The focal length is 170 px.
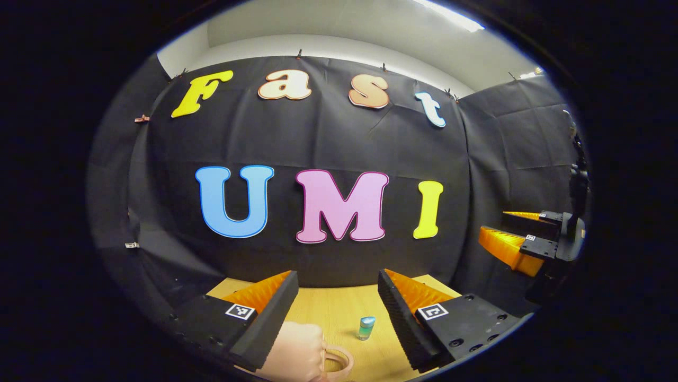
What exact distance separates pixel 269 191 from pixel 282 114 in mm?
360

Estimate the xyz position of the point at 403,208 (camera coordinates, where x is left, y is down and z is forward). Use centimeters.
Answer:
(-26.8, 7.1, 72.4)

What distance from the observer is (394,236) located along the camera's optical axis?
0.723 m

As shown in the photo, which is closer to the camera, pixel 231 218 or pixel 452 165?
pixel 231 218

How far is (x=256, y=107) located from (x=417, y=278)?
1.243 metres

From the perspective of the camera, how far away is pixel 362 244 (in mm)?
694

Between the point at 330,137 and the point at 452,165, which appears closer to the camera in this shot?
the point at 330,137

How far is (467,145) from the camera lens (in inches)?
33.13

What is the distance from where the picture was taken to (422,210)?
0.749 m

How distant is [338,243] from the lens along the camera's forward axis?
26.55 inches

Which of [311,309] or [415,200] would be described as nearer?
[311,309]

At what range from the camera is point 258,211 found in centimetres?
59.9

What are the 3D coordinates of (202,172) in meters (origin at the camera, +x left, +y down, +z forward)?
(0.591, -0.107, 0.533)

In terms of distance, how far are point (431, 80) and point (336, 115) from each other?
0.968m

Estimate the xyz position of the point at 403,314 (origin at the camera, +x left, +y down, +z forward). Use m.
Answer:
(-0.034, 0.075, 0.068)

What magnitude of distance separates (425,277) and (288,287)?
94.4 cm

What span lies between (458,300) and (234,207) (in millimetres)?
713

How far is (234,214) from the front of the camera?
1.897 ft

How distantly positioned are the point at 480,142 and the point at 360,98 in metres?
0.802

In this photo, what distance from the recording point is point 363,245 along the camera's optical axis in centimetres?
69.6

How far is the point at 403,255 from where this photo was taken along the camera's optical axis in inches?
29.36
